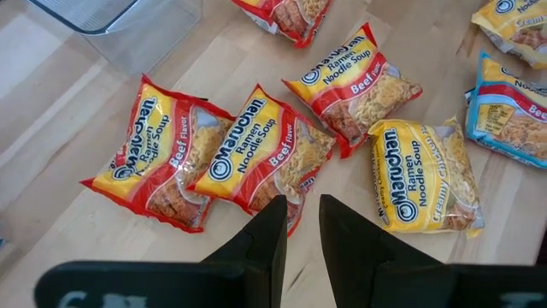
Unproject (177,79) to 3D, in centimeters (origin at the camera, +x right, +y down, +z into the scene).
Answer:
(-12.0, -9.5, 33.6)

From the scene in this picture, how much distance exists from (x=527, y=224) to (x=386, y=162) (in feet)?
0.654

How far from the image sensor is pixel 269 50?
0.360 m

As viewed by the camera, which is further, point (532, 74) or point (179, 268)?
point (532, 74)

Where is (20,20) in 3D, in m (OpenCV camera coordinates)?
(-0.311, -0.167, 0.336)

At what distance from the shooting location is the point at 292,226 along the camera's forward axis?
0.266 meters

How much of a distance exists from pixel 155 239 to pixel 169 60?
213mm

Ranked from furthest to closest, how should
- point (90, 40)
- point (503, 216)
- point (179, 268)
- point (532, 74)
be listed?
point (532, 74)
point (503, 216)
point (90, 40)
point (179, 268)

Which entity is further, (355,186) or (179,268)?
(355,186)

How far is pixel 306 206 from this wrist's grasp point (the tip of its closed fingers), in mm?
204

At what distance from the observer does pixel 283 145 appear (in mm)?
270

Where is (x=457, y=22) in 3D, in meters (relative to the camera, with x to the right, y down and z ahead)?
(0.268, -0.198, 0.403)

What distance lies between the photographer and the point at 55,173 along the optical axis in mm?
293

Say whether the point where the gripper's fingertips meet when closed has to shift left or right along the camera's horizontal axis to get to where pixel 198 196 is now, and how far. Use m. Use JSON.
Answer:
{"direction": "left", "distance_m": 0.086}

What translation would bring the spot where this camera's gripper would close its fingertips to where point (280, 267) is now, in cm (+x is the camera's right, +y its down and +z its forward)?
(-0.9, 1.3, -2.9)

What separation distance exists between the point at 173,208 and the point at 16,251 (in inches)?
6.34

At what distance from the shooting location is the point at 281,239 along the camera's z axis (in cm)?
7.4

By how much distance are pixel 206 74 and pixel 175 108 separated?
0.265 feet

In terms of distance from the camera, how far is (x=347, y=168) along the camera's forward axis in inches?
12.79

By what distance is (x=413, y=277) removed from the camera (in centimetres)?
4.5

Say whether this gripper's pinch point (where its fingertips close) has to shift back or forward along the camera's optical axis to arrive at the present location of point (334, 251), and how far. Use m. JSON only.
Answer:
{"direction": "back", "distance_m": 0.024}

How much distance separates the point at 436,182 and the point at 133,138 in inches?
12.34

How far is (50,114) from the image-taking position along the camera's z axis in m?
0.309

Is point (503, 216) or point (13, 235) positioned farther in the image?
point (503, 216)

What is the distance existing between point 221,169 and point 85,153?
166mm

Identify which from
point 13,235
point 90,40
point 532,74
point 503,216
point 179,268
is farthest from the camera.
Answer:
point 532,74

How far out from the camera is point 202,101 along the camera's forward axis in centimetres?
30.7
